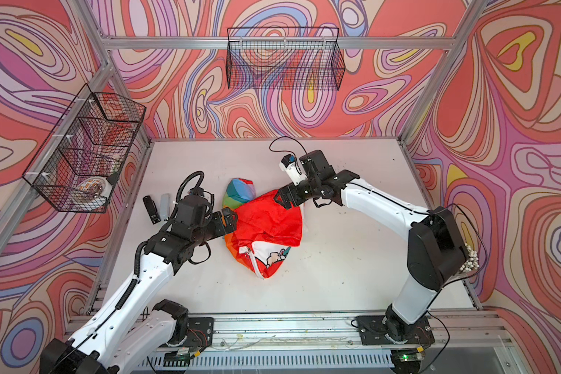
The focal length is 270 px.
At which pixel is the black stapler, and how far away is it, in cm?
(151, 207), 96.6 cm
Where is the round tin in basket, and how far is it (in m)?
(94, 190), 0.717 m
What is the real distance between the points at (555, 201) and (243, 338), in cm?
83.2
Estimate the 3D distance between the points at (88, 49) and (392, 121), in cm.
120.1
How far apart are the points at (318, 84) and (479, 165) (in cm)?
59.4
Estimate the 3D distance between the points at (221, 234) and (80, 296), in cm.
50.8
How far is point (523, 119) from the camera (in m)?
0.688
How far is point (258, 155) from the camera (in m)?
0.794
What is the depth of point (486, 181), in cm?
79.8
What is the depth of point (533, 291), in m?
0.666
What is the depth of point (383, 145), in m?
1.241
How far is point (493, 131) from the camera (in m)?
0.772
